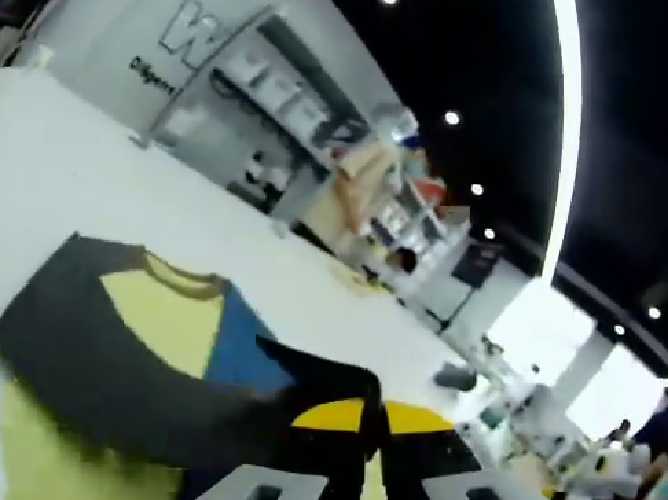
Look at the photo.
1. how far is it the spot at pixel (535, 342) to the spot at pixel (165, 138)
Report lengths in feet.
~19.3 ft
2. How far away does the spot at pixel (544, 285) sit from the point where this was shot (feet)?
~14.9 ft
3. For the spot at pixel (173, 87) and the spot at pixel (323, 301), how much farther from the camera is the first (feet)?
~3.9 ft
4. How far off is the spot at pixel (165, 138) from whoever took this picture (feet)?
~5.3 ft
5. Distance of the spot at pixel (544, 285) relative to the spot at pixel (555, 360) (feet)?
~5.0 ft
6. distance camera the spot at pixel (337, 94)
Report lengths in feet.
~8.0 ft
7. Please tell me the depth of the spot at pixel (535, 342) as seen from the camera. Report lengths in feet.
~13.7 ft
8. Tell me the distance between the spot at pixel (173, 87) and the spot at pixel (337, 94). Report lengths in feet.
~4.8 ft
